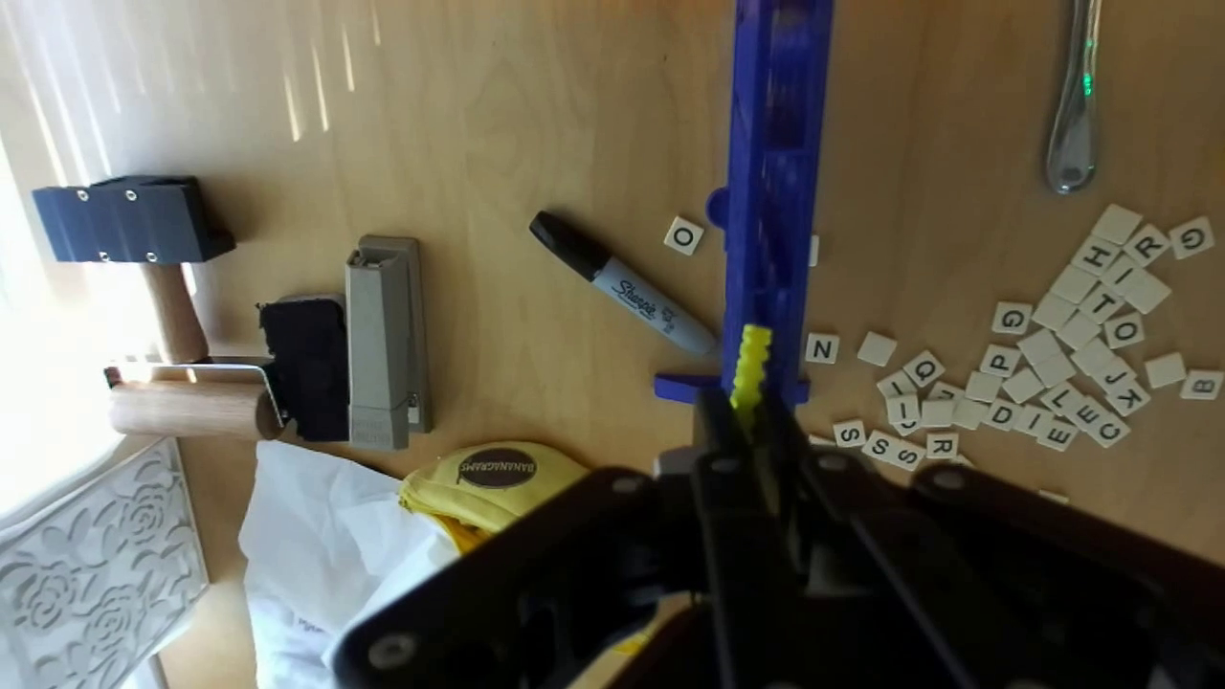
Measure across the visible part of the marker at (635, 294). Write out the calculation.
Real size ≈ 13.6 cm
Edge pixels: (535, 216), (709, 352)
Apparent size = √((709 - 535)² + (352 - 216)²) = 221 px
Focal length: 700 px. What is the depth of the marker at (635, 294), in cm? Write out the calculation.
Distance from the camera = focal length · real size / apparent size = 700 · 13.6 / 221 = 43.1 cm
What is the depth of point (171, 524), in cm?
52.7
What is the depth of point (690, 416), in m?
0.47
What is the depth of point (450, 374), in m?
0.48
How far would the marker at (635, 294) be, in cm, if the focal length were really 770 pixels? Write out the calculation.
Distance from the camera = focal length · real size / apparent size = 770 · 13.6 / 221 = 47.4 cm
